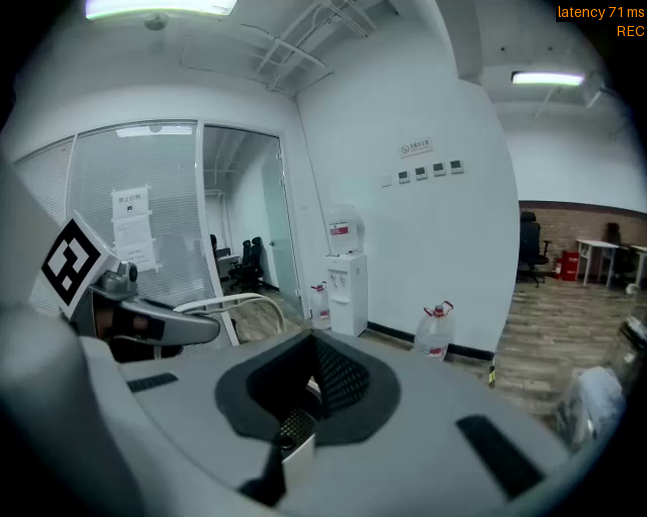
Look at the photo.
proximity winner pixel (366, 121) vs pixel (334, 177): pixel (366, 121)
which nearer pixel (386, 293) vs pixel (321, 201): pixel (386, 293)
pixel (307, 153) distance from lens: 1.6 m
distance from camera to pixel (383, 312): 1.3 m
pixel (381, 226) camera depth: 1.2 m
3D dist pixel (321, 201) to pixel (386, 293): 1.1 m
